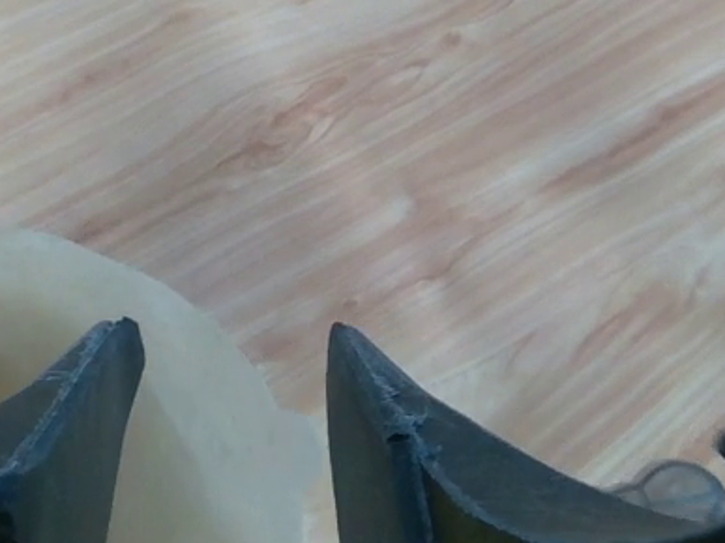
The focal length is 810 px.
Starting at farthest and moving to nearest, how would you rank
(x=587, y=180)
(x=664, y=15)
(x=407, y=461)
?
(x=664, y=15), (x=587, y=180), (x=407, y=461)

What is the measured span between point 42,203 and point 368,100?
20.1cm

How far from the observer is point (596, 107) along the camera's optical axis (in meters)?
0.553

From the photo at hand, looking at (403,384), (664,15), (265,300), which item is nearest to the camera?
(403,384)

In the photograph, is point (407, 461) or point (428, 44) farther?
point (428, 44)

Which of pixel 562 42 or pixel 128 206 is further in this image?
pixel 562 42

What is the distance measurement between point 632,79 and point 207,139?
294 mm

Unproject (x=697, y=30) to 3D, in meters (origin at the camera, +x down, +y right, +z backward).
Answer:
(-0.167, 0.227, -0.593)

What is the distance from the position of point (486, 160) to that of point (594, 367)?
14.4 cm

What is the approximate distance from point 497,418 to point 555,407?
0.131 feet

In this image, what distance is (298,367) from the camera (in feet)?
1.489

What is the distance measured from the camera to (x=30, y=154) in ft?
1.347

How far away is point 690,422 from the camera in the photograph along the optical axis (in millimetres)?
550

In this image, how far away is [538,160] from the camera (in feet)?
1.742

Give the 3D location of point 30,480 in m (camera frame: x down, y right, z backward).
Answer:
(0.020, -0.032, -0.075)

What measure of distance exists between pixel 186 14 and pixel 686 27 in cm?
34.9

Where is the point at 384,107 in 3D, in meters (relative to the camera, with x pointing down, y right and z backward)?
(-0.099, 0.012, -0.494)

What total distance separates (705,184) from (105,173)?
395mm

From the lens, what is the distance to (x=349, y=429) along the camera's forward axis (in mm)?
111

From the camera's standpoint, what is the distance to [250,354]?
0.444 meters

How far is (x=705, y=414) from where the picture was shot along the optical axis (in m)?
0.554

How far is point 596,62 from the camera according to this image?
557 millimetres

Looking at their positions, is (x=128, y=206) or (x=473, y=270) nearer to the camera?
(x=128, y=206)
